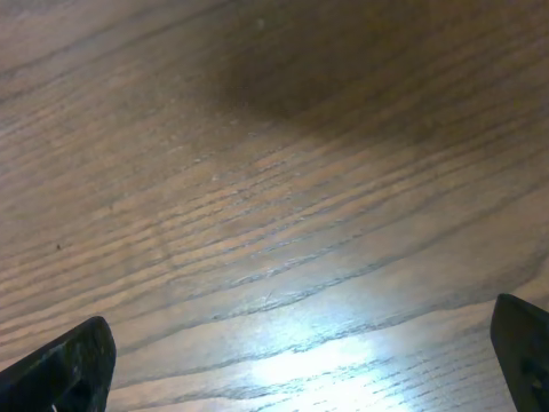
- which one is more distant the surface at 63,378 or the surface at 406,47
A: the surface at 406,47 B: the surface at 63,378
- A
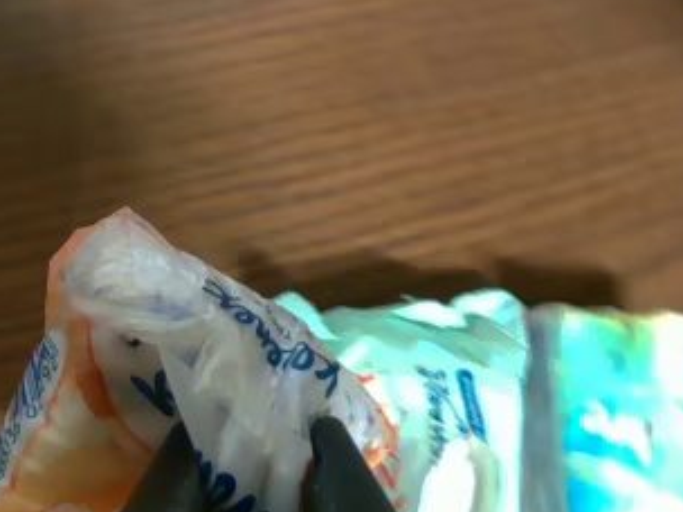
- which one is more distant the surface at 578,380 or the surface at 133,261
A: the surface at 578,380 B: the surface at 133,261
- A
